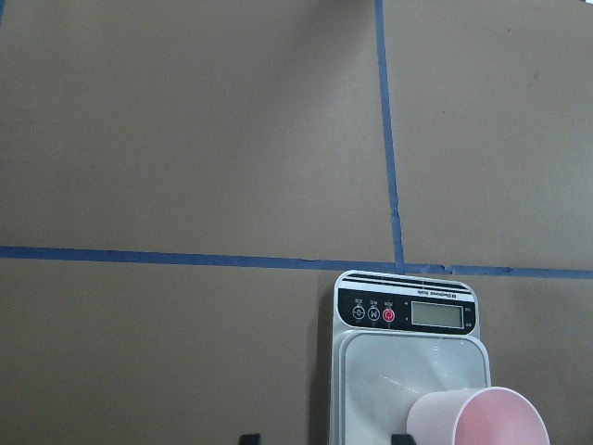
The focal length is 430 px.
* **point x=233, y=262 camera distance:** 39.7 cm
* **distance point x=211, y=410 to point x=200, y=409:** 0.9 cm
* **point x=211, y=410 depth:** 35.9 cm
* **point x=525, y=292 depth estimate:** 46.4 cm
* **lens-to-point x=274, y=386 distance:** 37.6 cm
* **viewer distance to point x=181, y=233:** 39.3 cm
